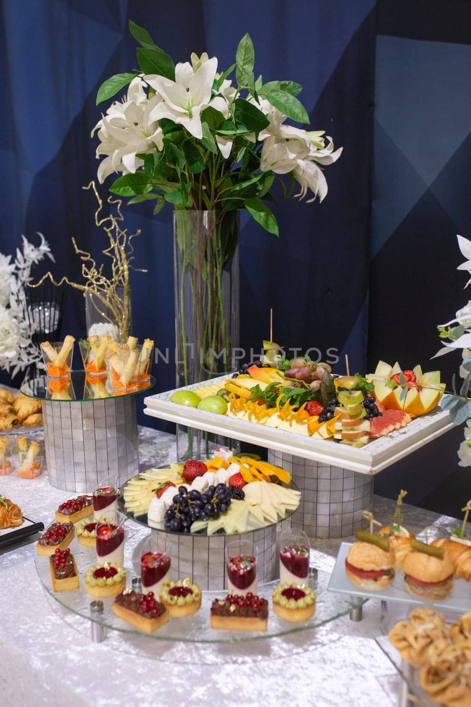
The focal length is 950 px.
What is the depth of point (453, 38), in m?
1.715
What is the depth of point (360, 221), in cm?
187.9
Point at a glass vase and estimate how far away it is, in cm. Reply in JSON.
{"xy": [205, 309], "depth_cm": 178.6}
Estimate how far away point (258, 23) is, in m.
1.971
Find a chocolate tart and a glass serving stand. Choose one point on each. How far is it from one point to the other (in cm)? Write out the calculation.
Chocolate tart: at (239, 613), depth ≈ 132.5 cm
Glass serving stand: at (193, 623), depth ≈ 134.7 cm
Difference across the image ≈ 6.7 cm
Depth difference = 134.7 - 132.5 = 2.2 cm
Total distance = √(difference across the image² + depth difference²) = √(6.7² + 2.2²) = 7.1 cm
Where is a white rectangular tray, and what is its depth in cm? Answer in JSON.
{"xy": [305, 443], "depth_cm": 147.0}
